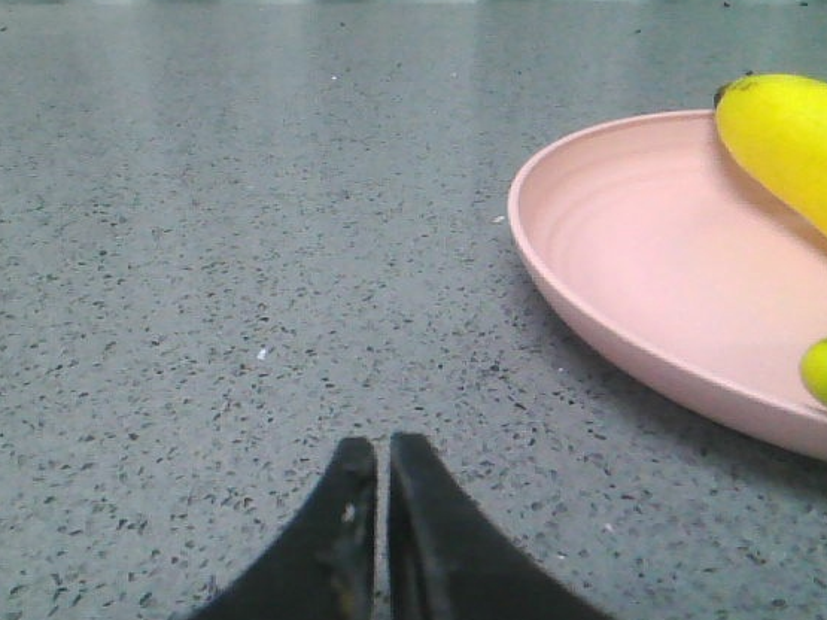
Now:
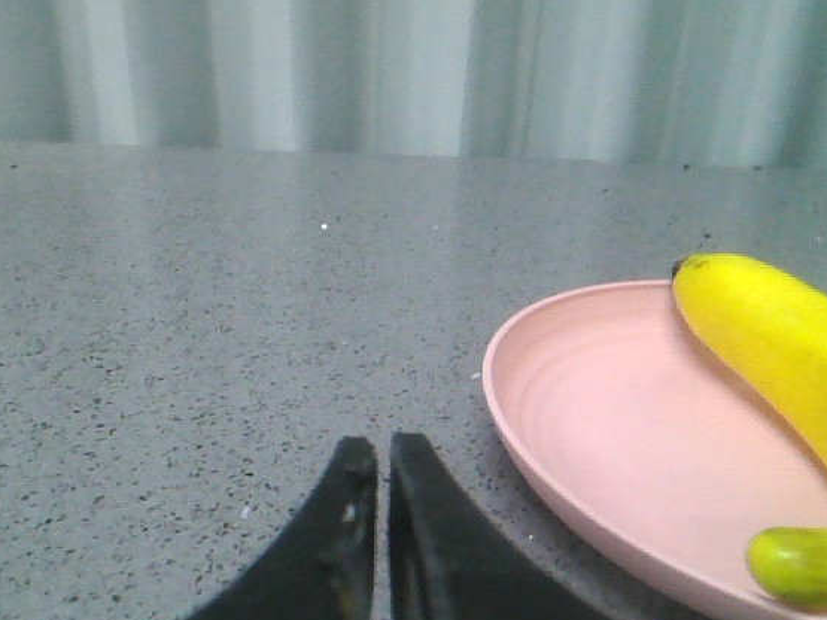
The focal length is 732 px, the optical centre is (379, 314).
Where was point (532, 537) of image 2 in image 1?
[562, 369]
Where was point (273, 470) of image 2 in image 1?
[289, 314]
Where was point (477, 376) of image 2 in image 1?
[501, 219]
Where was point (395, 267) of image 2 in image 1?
[411, 116]
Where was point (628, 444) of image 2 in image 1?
[664, 279]
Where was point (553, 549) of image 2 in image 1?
[584, 380]
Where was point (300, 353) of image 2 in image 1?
[313, 203]
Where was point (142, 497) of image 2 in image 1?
[154, 342]
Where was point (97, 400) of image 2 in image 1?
[103, 252]
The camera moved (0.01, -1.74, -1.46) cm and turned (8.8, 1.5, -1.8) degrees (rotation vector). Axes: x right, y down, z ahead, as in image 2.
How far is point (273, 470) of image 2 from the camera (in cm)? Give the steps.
In image 1: (289, 314)
Lens distortion: small
Without the rotation = (289, 314) rotated by (-8.8, -1.5, 1.8) degrees = (267, 424)
Disparity in y = 424 - 470 = -46 px
Pixels from centre = 424 - 314 = 110 px
Depth = (focal length * move down - pixels from centre * move ahead) / disparity = (732 * (-1.74) - 110 * (-1.46)) / (-46) = (-1273.68 - (-160.6)) / (-46) = -1113.08 / (-46) = 24.2 cm
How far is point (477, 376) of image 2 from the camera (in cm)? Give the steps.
In image 1: (501, 219)
Lens distortion: small
Without the rotation = (501, 219) rotated by (-8.8, -1.5, 1.8) degrees = (482, 336)
Disparity in y = 336 - 376 = -40 px
Pixels from centre = 336 - 314 = 22 px
Depth = (focal length * move down - pixels from centre * move ahead) / disparity = (732 * (-1.74) - 22 * (-1.46)) / (-40) = (-1273.68 - (-32.12)) / (-40) = -1241.56 / (-40) = 31.0 cm
